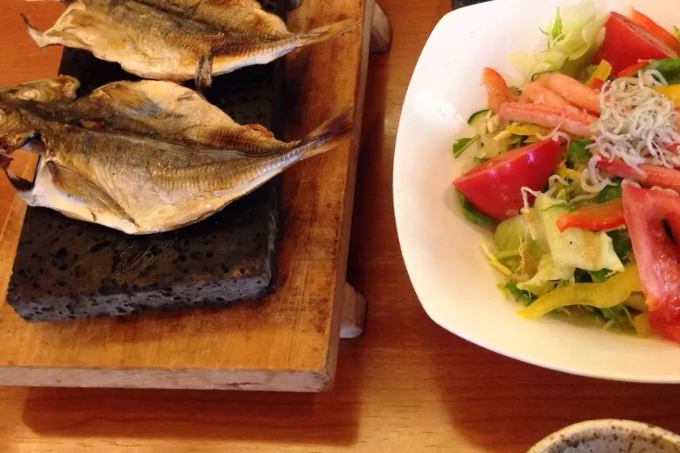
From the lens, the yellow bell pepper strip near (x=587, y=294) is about 16.6 in away.
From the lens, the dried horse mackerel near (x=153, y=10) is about 19.9 in away.
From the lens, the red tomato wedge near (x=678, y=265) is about 16.5 in away.
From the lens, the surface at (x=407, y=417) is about 17.5 in away.
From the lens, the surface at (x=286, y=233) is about 18.6 in away.
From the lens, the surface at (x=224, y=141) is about 18.1 in away.
